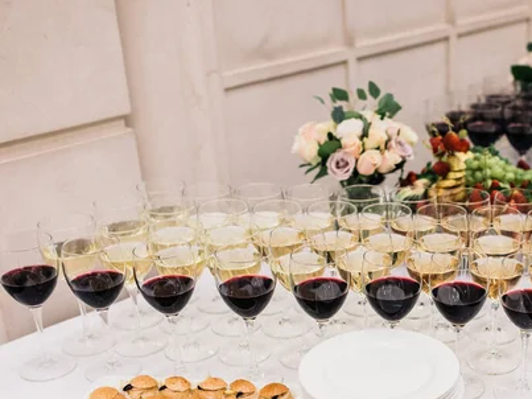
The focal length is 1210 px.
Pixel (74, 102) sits 180.9 cm from the camera.
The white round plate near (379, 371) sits 137.1 cm from the camera.
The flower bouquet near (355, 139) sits 181.9 cm from the camera.
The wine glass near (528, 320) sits 140.8 cm from the camera.
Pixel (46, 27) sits 174.4 cm from the camera.
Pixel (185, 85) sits 200.7 cm from the camera.
